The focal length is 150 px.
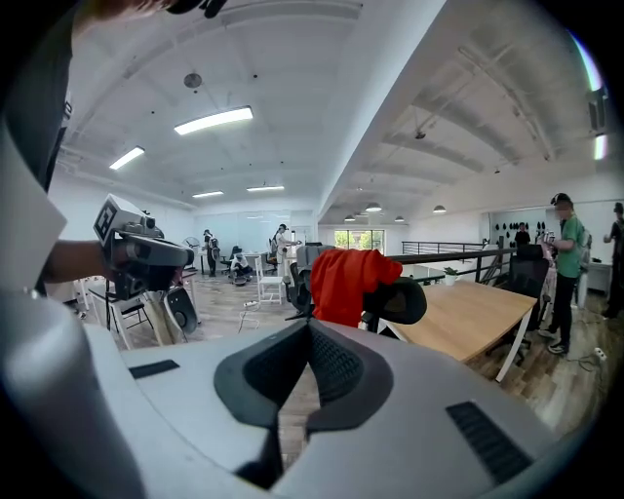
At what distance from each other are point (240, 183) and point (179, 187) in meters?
2.584

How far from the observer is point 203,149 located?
3142 mm

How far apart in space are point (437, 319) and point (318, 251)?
1.072m

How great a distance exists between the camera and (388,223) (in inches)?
261.42

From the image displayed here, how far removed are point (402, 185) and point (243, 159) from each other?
20.639ft

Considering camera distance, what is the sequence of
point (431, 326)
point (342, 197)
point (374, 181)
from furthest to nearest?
1. point (342, 197)
2. point (374, 181)
3. point (431, 326)

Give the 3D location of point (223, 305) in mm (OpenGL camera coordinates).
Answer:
(-1717, -1128, -2561)

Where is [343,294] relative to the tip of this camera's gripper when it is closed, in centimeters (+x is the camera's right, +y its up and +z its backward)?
(7.9, -5.0, -20.7)

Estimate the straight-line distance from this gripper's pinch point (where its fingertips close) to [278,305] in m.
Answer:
2.791

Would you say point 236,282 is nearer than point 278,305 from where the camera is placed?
No

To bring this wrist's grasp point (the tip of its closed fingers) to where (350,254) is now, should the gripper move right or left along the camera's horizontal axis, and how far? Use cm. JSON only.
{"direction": "right", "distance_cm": 10.7}

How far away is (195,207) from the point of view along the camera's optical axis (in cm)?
537.3

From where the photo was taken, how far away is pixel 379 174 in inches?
190.15

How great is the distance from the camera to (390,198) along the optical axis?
646.3cm

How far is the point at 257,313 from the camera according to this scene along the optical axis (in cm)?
231.5

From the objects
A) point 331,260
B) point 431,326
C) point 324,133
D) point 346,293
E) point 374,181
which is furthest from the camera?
point 374,181

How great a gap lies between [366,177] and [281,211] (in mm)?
3596

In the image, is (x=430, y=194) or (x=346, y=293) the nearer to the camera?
(x=346, y=293)

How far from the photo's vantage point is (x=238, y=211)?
5.671 meters

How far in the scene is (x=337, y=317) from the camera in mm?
307

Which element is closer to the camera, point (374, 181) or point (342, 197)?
point (374, 181)

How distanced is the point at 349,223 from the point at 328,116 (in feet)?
14.449

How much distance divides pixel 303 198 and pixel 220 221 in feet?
11.860

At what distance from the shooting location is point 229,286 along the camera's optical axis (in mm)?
3793

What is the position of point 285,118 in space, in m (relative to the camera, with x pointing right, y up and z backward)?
(-0.565, 2.842, -2.595)

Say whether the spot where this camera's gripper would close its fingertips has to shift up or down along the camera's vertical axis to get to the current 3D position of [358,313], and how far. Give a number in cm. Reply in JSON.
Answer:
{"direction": "down", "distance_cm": 9.1}

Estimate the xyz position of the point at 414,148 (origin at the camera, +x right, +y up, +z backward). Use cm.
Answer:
(299.3, 288.1, -327.0)
